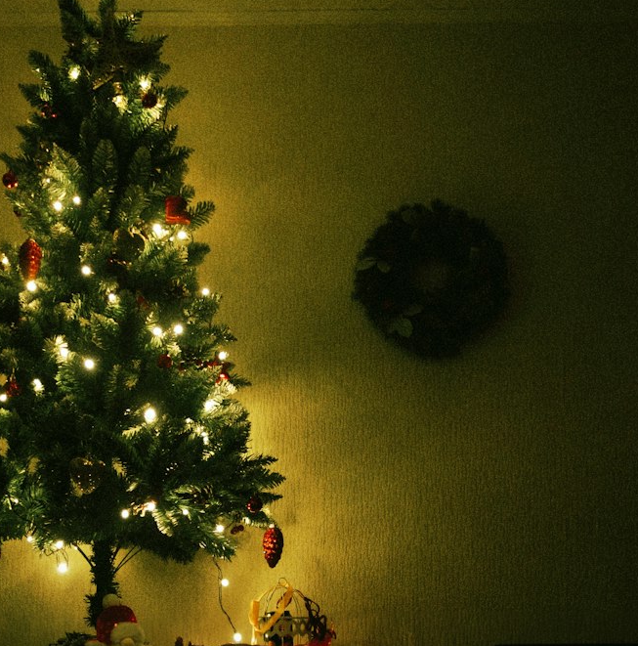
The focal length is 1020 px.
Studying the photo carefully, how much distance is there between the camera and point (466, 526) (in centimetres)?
338

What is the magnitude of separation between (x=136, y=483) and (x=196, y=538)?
24cm

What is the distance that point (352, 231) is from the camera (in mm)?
3532

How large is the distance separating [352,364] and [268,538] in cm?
71

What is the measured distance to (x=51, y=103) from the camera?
282cm

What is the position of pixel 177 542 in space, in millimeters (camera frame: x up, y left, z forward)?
(-593, 383, 2758)

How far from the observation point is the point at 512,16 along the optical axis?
363 cm

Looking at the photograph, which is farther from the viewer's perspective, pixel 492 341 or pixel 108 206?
pixel 492 341

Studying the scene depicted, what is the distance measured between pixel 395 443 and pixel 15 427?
131 cm

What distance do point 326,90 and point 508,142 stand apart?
0.66 metres

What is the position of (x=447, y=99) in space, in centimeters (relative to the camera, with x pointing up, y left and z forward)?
(79, -45, 361)

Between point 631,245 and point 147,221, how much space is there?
170cm

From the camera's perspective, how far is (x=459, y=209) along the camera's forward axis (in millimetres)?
3533

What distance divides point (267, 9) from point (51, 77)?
1.04m

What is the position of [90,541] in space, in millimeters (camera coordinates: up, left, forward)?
(-573, 599, 2662)

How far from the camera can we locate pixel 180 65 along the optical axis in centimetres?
359

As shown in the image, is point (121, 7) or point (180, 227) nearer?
point (180, 227)

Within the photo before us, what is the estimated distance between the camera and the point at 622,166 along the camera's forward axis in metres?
3.58

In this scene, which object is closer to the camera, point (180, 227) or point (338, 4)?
point (180, 227)

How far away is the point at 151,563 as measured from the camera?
330cm

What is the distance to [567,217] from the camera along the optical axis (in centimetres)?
356
